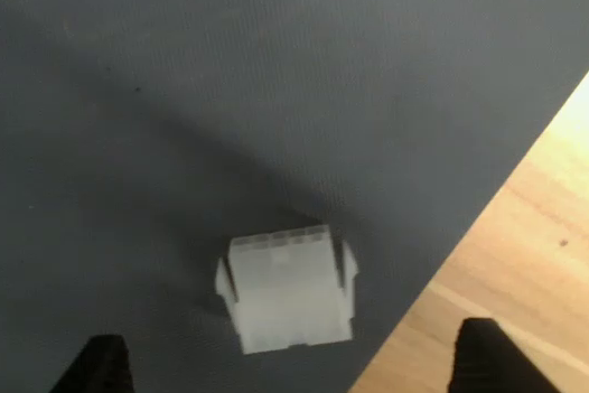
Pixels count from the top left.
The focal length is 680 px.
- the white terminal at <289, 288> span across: 1.2 in
